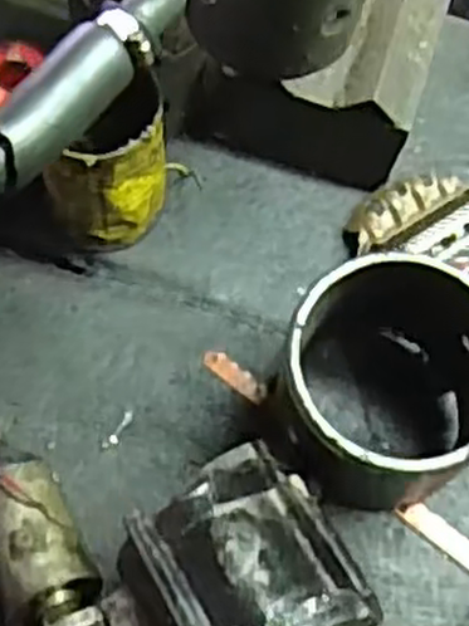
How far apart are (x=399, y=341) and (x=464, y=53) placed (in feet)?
0.736

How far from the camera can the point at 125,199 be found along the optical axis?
1.798ft

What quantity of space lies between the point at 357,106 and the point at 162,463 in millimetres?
239

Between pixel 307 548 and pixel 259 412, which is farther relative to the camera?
pixel 259 412

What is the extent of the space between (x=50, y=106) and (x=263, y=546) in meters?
0.218

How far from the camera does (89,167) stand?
508mm

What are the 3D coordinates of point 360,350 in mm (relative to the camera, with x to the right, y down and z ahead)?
(75, 22, 588)

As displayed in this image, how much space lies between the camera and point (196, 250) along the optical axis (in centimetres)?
60.7

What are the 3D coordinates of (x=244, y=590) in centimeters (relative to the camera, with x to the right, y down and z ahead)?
(0.4, 12.0, 42.4)

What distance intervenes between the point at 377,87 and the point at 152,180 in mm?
143

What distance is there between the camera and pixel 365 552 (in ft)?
1.785

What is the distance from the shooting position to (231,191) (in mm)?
623

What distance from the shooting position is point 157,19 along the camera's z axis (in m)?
0.382

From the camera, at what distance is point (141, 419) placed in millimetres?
565

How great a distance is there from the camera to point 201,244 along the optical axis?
0.608 m

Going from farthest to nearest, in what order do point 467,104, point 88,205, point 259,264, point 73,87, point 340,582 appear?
1. point 467,104
2. point 259,264
3. point 88,205
4. point 340,582
5. point 73,87

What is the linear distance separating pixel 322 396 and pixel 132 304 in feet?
0.419

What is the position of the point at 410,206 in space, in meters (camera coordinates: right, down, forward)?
(0.110, -0.067, 0.609)

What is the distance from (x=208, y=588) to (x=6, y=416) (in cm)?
18.6

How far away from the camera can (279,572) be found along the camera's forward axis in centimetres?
43.6

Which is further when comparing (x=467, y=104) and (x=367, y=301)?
(x=467, y=104)

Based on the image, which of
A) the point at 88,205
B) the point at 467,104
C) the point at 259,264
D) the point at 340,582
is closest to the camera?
the point at 340,582

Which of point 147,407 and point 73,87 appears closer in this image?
point 73,87
